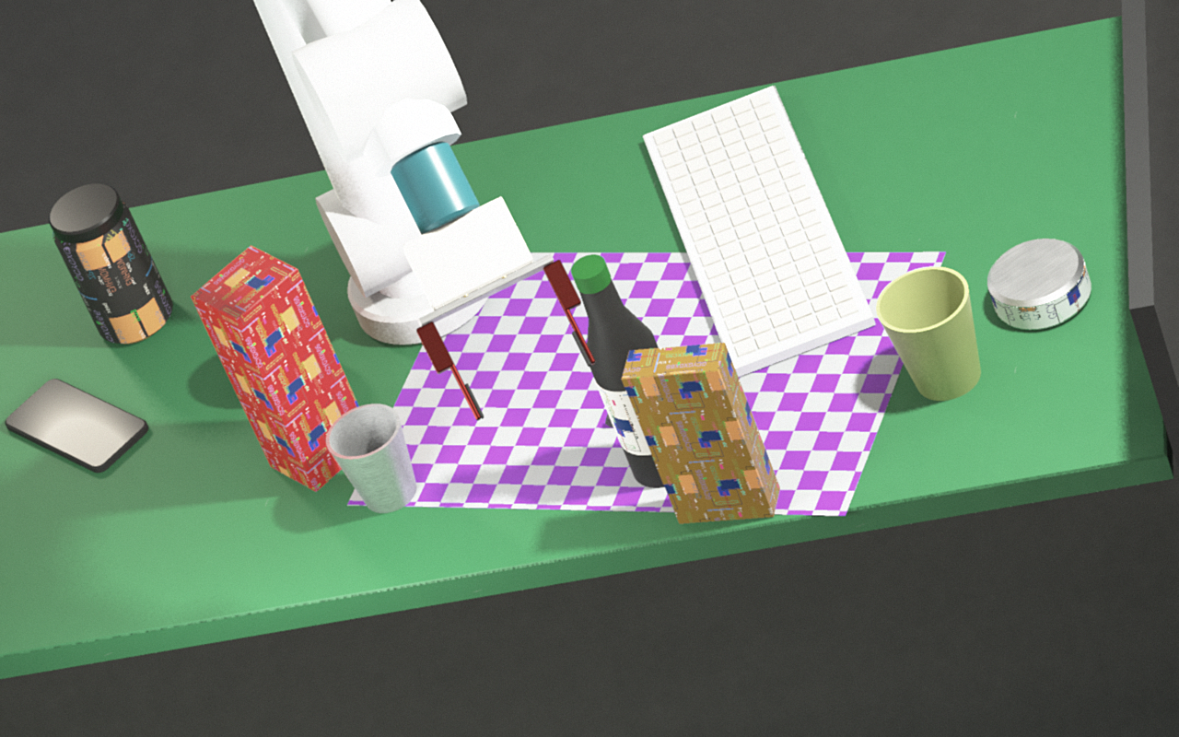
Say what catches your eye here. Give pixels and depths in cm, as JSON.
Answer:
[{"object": "box", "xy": [277, 362], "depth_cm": 432.3}, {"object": "keyboard", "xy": [757, 231], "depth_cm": 446.6}]

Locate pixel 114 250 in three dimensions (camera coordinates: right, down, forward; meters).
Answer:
(-0.432, -0.108, 4.565)

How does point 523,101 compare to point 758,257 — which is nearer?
point 758,257

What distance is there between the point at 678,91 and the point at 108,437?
1322 millimetres

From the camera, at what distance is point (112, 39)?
19.984 feet

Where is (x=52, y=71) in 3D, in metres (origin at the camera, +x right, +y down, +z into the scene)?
(-0.650, -0.360, 6.079)

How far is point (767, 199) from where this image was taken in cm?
449.5

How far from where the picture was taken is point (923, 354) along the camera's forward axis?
4207mm

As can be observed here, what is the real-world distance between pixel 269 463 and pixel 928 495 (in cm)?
62.9

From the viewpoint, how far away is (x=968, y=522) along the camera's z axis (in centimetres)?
502.9

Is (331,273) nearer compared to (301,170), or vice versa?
(331,273)

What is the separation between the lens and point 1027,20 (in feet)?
18.342

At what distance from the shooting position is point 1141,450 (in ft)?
13.572

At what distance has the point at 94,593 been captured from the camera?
4.396m

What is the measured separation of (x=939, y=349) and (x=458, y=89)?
0.494m

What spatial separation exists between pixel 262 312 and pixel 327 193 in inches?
9.00

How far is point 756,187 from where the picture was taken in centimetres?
450.7

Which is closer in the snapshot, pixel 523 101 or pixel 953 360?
pixel 953 360
